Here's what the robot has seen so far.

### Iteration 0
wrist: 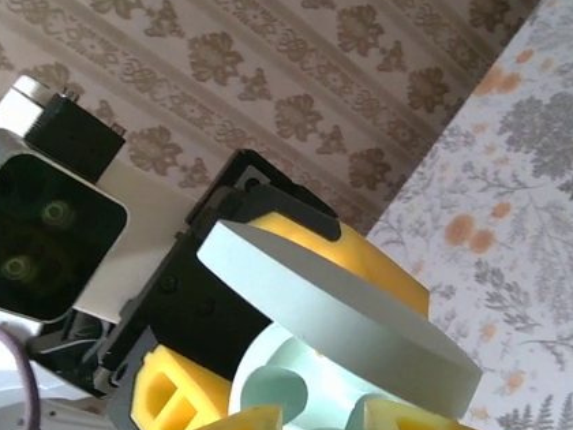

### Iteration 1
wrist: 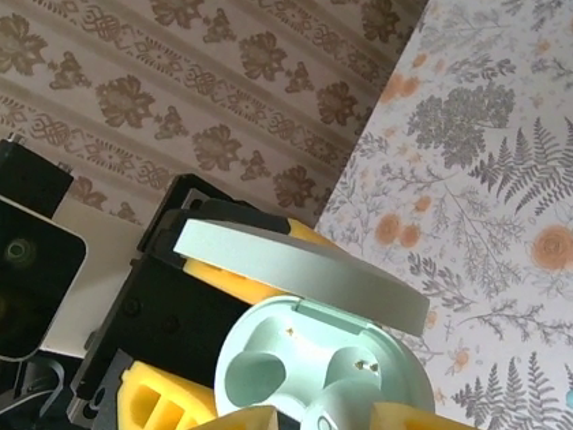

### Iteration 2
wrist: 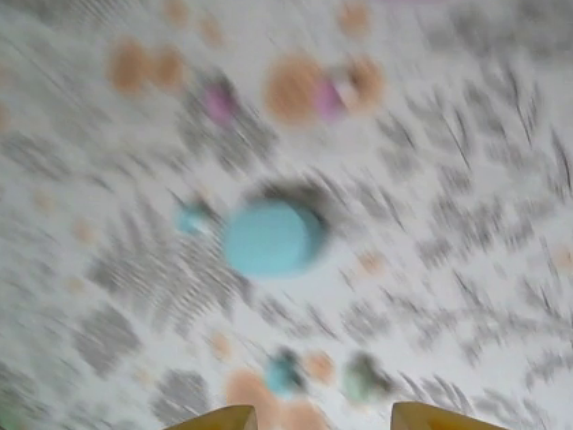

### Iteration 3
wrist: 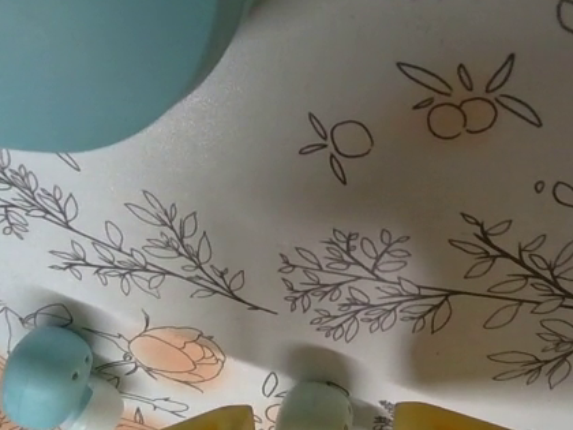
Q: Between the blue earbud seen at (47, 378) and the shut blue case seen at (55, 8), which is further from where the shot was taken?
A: The blue earbud
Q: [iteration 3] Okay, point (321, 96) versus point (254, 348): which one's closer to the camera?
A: Point (321, 96)
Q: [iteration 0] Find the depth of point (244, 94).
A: 27.7 in
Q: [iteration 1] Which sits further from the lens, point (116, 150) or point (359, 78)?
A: Point (359, 78)
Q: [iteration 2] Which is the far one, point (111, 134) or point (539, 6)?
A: Point (111, 134)
